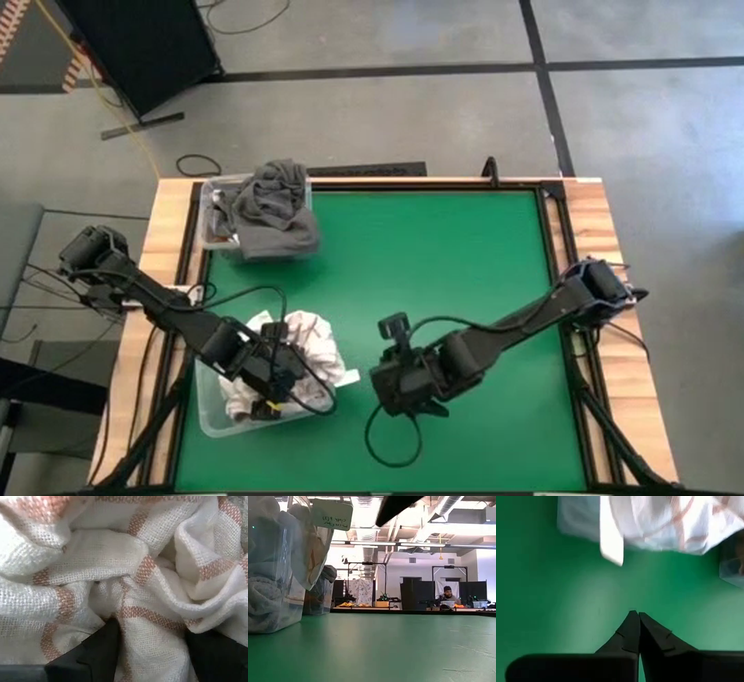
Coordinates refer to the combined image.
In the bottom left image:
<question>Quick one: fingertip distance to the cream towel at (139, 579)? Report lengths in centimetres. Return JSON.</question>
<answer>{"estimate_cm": 3.9}</answer>
